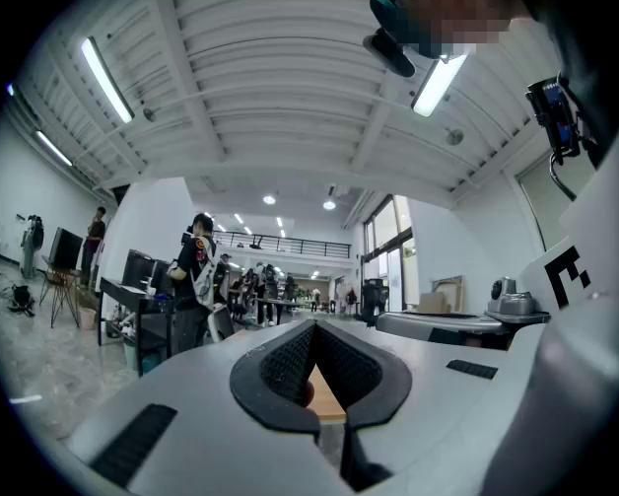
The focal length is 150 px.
- Give the depth of the spot at pixel (259, 136) relative to the camera. (Unit: metres) Digits only.
= 1.58
- Give the depth of the spot at pixel (361, 134) relative to the camera. (Unit: metres) Digits only.
= 1.44
- Give the depth of the spot at pixel (392, 240) relative to the camera. (Unit: metres) Digits only.
= 4.41
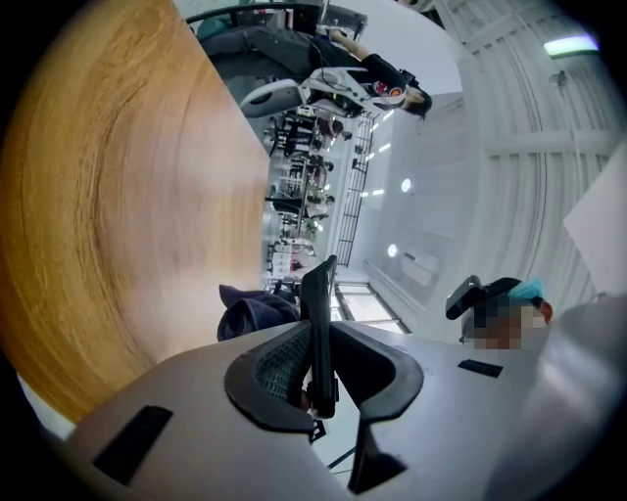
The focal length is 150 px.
- Give the depth of the spot at pixel (274, 290) relative to the camera. (Unit: metres) Digits only.
= 2.33
- Give the depth of the spot at pixel (202, 203) relative to the camera. (Unit: metres) Digits only.
= 0.26
- Give the depth of the spot at pixel (378, 178) relative to the camera. (Unit: metres) Digits only.
= 6.14
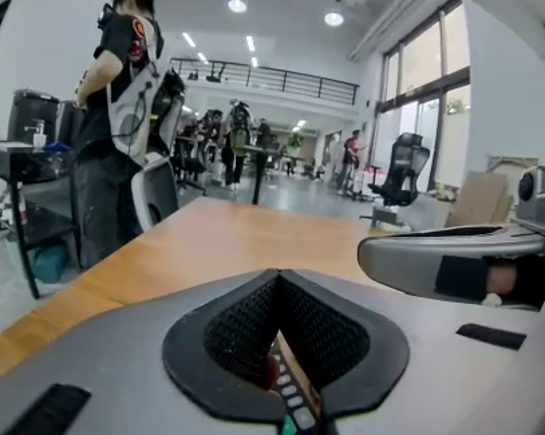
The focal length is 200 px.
- Give the depth of the spot at pixel (212, 232) relative to the camera. (Unit: metres) Digits only.
= 0.62
- Give the depth of the spot at pixel (133, 143) relative to the camera. (Unit: metres) Digits only.
= 0.65
- Give the depth of the spot at pixel (228, 68) relative to the camera. (Unit: metres) Digits only.
= 5.30
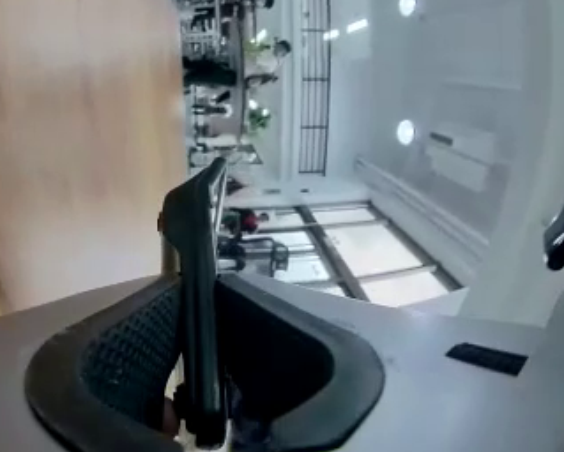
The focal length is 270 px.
- Give the depth of the spot at pixel (331, 241) relative to the camera. (Unit: metres) Digits only.
= 5.57
- Give the depth of the spot at pixel (350, 202) relative to the camera. (Unit: metres) Digits only.
= 6.74
- Give the depth of the spot at pixel (38, 255) relative to the camera. (Unit: metres) Digits only.
= 0.11
